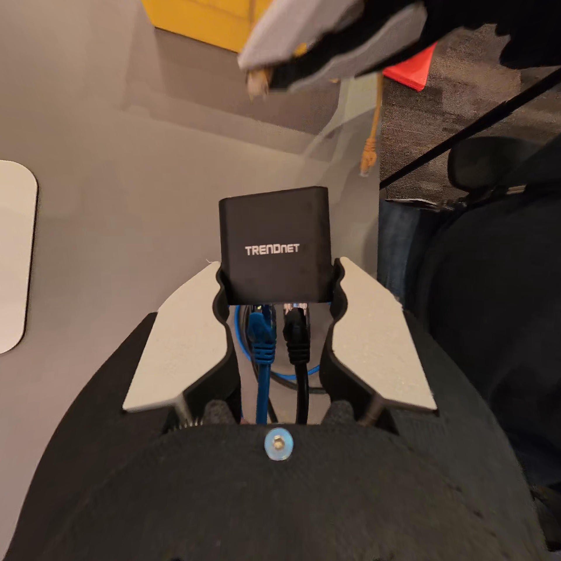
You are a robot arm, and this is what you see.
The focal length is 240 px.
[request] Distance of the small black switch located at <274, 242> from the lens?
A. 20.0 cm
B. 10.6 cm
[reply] B.
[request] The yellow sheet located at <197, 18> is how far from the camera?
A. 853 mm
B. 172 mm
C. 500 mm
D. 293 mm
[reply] D.
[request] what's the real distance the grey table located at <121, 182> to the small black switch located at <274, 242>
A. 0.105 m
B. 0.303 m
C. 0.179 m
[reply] B.
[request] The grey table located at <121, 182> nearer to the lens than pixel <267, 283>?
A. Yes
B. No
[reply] B.
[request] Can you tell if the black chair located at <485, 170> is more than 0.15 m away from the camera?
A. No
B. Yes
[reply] B.
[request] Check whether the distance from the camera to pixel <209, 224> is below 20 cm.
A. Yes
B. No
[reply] B.
